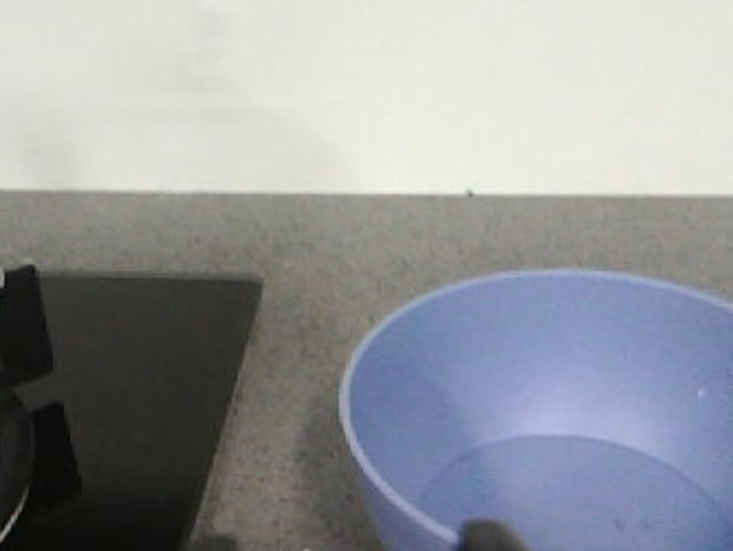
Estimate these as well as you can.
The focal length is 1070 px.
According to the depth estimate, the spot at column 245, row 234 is 57.2 cm from the camera.
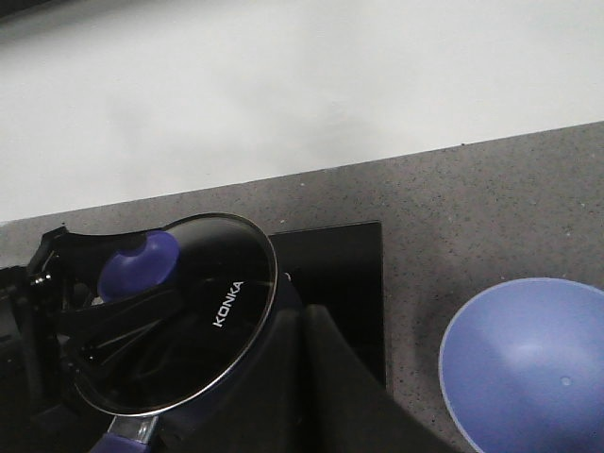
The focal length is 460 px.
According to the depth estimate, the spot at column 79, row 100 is 54.7 cm from the camera.
